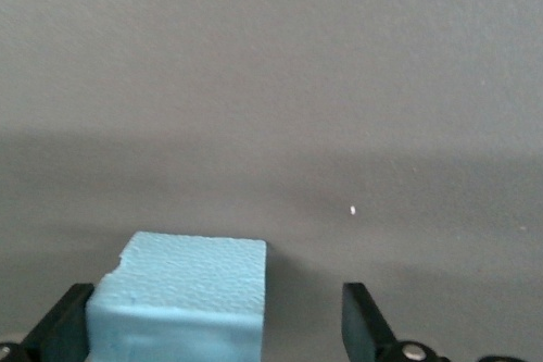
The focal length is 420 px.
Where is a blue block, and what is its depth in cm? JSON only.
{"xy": [176, 316], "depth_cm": 13.1}
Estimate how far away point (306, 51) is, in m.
0.165
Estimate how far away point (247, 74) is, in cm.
16.8
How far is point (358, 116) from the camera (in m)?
0.170
